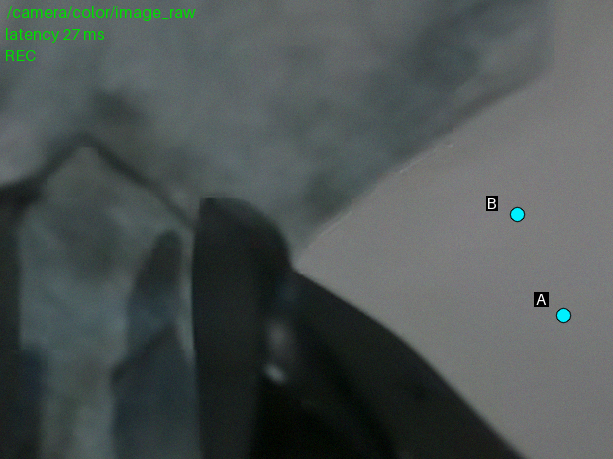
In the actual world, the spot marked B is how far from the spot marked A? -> 2.1 cm.
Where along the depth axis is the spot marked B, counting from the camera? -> 16.3 cm.
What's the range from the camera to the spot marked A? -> 16.7 cm.
